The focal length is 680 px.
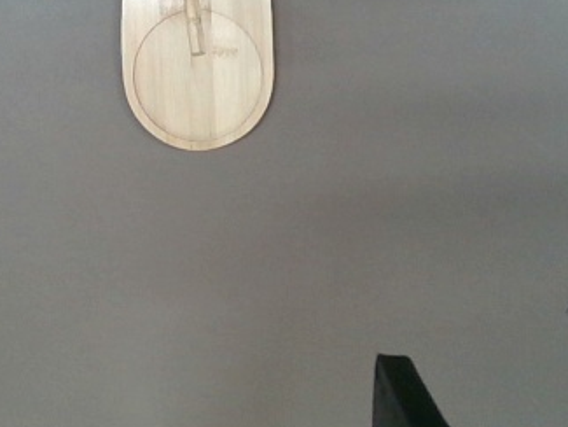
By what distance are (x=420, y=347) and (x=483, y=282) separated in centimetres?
8.8

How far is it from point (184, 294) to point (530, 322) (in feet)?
1.112

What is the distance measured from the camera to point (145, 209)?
2.106 ft

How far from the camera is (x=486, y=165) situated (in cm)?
65.4

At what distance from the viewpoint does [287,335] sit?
687 mm

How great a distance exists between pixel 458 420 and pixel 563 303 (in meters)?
0.156

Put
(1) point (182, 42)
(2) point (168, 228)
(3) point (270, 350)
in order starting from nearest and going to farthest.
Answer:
(1) point (182, 42) → (2) point (168, 228) → (3) point (270, 350)

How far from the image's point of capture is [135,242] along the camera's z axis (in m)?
0.650

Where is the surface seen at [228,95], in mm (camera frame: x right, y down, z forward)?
(-51, -108, 609)

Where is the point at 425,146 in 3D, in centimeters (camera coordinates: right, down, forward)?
(13.1, -6.4, 64.5)

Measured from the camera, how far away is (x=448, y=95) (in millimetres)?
633

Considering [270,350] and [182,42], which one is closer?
[182,42]

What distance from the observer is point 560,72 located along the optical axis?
63.5cm

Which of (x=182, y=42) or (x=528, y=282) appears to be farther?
(x=528, y=282)

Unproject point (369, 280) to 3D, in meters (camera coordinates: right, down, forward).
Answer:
(0.081, 0.063, 0.677)

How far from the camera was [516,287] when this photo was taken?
689 mm

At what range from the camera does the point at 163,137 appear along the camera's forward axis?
61.4 centimetres

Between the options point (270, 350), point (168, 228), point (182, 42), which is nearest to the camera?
point (182, 42)

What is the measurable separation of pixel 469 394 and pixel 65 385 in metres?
0.404

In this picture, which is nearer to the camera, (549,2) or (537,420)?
(549,2)

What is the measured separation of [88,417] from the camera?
696 millimetres

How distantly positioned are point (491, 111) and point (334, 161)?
15.2 centimetres

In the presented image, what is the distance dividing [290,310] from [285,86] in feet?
0.717
